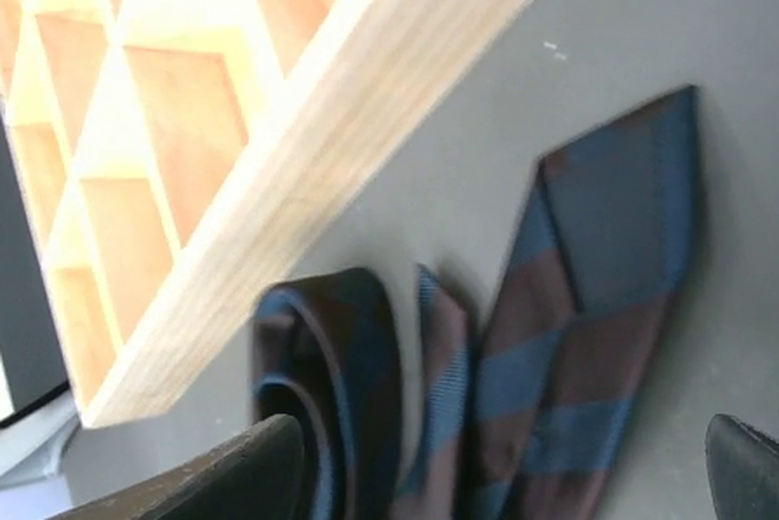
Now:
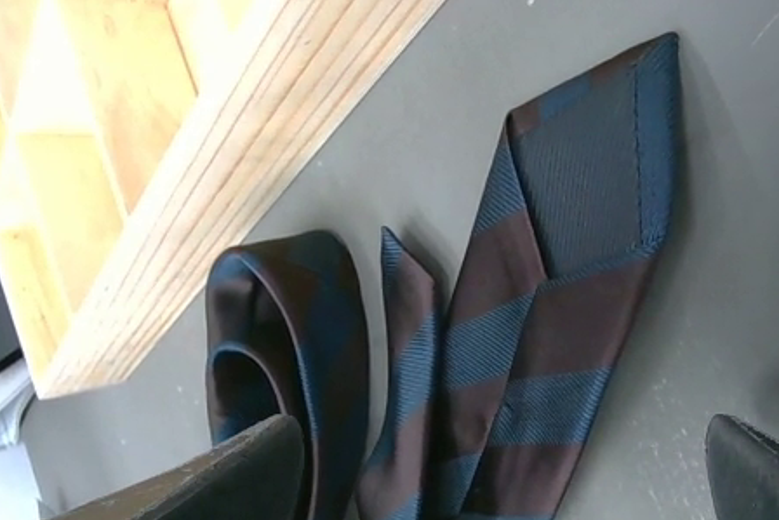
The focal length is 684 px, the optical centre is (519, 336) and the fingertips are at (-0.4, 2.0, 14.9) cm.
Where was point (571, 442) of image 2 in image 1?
[597, 468]
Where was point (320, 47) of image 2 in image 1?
[363, 99]
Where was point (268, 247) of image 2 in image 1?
[310, 284]
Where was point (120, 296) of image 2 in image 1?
[168, 330]
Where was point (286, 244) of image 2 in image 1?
[326, 281]
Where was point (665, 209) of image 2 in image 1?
[685, 246]
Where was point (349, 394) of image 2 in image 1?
[384, 425]
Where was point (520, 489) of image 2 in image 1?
[547, 515]
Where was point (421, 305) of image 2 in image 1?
[453, 338]
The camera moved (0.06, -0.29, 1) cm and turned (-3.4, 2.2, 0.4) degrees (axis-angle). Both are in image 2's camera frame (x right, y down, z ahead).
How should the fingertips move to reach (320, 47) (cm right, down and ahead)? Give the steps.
Same point in image 1: (363, 99)
Lens distortion: small
Corrected for the turn = (363, 99) rotated by (3.4, -2.2, -0.4) degrees = (329, 51)
Shift in x = 329 - 320 = 9 px, too small to triangulate
Estimated depth ≈ 19.5 cm
Right of the camera = (x - centre x) × depth / focal length = (320 - 519) × 19.5 / 684 = -5.7 cm
Down from the camera = (y - centre y) × depth / focal length = (47 - 336) × 19.5 / 684 = -8.2 cm
From the fingertips = (right, down, depth) - fingertips = (-5.7, -8.2, 19.5) - (-0.4, 2.0, 14.9) = (-5.3, -10.2, 4.6) cm
Between the fingers? no
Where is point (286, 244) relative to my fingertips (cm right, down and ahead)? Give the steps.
Same point in image 1: (326, 281)
Lens distortion: small, but the point shifts too little to triangulate reliably
Estimated depth ≈ 24.2 cm
Right of the camera = (x - centre x) × depth / focal length = (286 - 519) × 24.2 / 684 = -8.2 cm
Down from the camera = (y - centre y) × depth / focal length = (244 - 336) × 24.2 / 684 = -3.3 cm
From the fingertips = (right, down, depth) - fingertips = (-8.2, -3.3, 24.2) - (-0.4, 2.0, 14.9) = (-7.8, -5.3, 9.3) cm
Between the fingers? no
